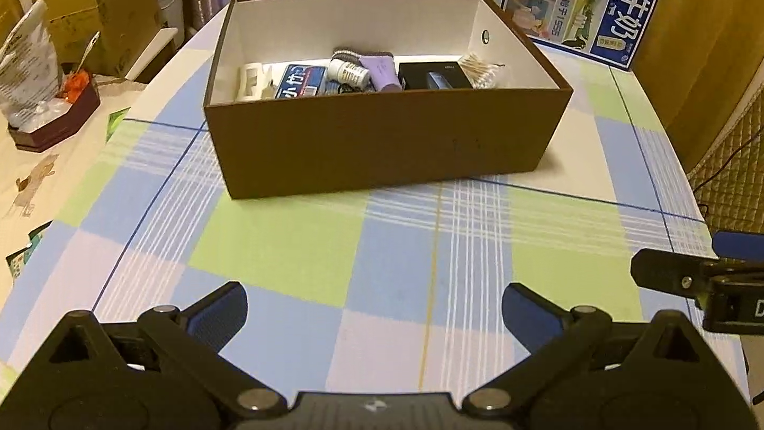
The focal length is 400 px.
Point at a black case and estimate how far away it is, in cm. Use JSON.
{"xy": [433, 79], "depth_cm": 46.0}
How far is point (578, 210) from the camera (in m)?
0.407
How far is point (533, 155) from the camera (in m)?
0.416
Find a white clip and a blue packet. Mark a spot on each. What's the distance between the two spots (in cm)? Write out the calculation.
White clip: pixel (250, 82), depth ~ 46.3 cm
Blue packet: pixel (300, 86), depth ~ 45.7 cm
Gap across the image ~ 6.7 cm
Depth gap = 46.3 - 45.7 = 0.6 cm
Distance = sqrt(gap across the image**2 + depth gap**2) = sqrt(6.7**2 + 0.6**2) = 6.7 cm
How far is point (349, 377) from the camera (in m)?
0.282
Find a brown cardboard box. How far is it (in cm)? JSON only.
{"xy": [385, 143], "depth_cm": 35.8}
